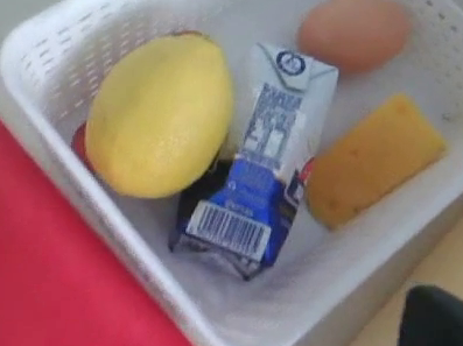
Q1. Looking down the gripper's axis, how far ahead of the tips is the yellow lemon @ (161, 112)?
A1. Still 4.3 in.

